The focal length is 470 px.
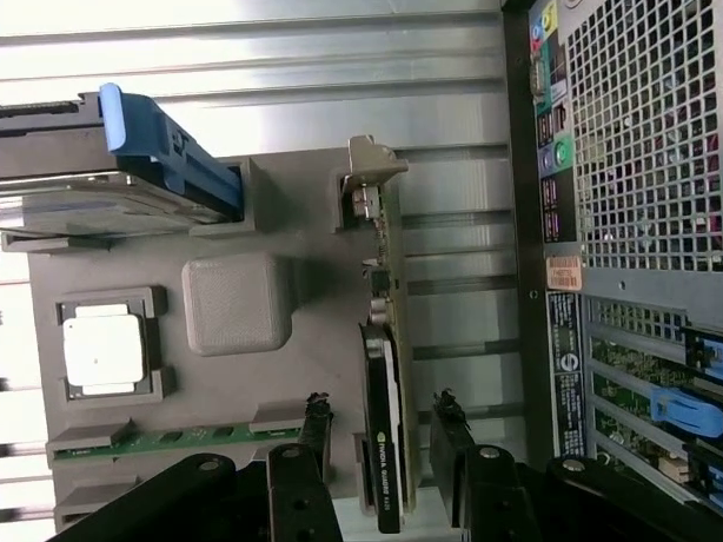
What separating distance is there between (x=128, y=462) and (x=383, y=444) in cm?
16.3

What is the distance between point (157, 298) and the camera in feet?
0.85

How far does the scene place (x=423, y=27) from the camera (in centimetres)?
27.5

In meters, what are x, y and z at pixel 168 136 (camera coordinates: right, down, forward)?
(-0.054, -0.038, 0.131)

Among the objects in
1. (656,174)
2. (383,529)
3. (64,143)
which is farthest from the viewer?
(383,529)

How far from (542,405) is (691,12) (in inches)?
7.98

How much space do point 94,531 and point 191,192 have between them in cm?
11.5

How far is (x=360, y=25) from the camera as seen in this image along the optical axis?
10.81 inches

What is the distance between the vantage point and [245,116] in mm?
274

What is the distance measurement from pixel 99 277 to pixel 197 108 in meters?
0.11

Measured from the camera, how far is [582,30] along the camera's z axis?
0.21 m

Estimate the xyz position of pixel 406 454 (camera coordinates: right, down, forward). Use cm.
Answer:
(2.0, 8.1, 20.5)

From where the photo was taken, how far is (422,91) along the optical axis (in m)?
0.28

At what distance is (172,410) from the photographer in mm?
268

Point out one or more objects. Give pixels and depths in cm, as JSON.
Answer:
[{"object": "pale metal bracket", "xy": [369, 174], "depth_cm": 15.7}, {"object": "thin dark card", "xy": [385, 339], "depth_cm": 20.1}]

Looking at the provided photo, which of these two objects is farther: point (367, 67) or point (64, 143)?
point (367, 67)

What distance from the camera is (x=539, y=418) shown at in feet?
0.89
